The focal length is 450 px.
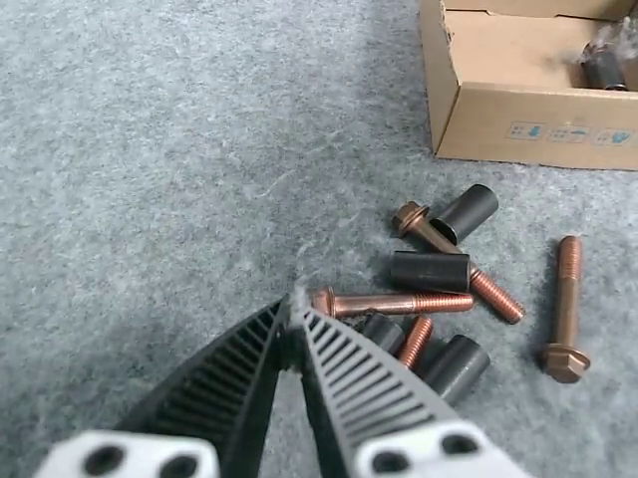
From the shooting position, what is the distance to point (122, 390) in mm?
183

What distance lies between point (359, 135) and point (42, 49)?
0.746 ft

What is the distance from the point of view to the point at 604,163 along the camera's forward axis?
0.822 ft

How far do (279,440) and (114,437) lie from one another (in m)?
0.114

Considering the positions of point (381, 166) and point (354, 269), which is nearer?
point (354, 269)

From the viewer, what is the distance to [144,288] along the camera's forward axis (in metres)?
0.209

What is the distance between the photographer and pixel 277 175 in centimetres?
24.8

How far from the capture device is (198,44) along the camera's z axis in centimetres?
31.2

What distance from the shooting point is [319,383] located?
0.309 feet

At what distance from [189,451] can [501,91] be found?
0.209 m

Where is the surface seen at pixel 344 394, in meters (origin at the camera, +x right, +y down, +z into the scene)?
(0.005, 0.031, 0.090)

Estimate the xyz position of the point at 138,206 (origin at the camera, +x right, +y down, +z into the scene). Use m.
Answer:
(-0.095, -0.017, 0.235)

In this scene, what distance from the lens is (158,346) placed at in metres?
0.194

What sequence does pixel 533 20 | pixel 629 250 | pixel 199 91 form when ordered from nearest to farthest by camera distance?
1. pixel 629 250
2. pixel 199 91
3. pixel 533 20

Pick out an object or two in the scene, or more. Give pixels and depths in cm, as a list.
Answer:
- cardboard box (488, 100): 22.0 cm

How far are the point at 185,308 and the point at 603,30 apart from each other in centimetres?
33.0

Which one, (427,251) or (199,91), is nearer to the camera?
(427,251)

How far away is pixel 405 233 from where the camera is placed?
22.4 cm
